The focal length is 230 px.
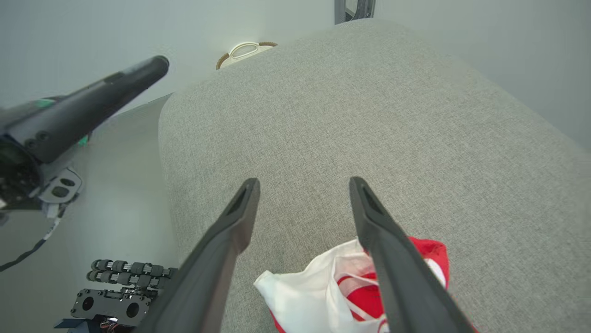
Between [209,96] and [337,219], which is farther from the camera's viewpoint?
[209,96]

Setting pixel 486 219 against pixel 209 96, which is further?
pixel 209 96

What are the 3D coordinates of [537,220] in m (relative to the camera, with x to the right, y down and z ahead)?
(0.186, 0.043, 0.168)

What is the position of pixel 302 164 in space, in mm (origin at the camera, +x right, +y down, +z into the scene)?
(8, 0, 224)

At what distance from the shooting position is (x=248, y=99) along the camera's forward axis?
0.909ft

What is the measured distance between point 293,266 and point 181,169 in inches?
6.24

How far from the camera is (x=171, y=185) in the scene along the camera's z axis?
245mm

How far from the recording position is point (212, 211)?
0.721 ft

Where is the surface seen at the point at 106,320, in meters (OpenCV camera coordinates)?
(-0.297, 0.246, 0.343)

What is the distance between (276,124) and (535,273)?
243 mm

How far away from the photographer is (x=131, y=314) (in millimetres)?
338

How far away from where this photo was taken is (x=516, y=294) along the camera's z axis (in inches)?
5.63

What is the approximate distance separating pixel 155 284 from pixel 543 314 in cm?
43.9

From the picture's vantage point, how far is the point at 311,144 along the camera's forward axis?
234mm

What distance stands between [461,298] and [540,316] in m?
0.045

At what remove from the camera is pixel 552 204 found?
172mm

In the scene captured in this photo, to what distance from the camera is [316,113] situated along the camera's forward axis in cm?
25.3

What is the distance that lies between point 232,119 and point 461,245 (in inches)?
9.68

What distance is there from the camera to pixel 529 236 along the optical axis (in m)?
0.162

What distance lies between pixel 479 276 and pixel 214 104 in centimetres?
30.0
